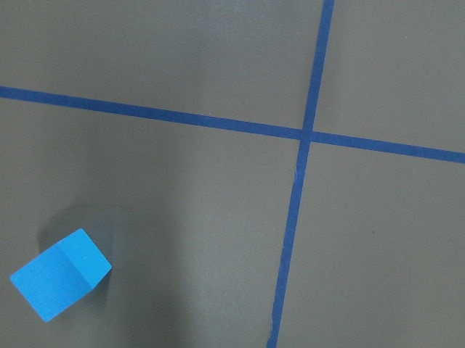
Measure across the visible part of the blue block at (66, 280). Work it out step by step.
Actual size ~ 4.5 cm
Edge pixels: (45, 250), (79, 298)
Apparent size = sqrt((79 - 45)**2 + (298 - 250)**2) = 59 px
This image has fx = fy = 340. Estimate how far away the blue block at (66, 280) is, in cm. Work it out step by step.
Distance = focal length * actual size / apparent size = 340 * 4.5 / 59 = 25.9 cm
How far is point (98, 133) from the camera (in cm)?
31.0
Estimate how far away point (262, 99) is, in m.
0.313
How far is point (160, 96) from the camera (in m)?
0.310
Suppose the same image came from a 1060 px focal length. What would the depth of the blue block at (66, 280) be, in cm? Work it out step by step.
Distance = focal length * actual size / apparent size = 1060 * 4.5 / 59 = 80.8 cm
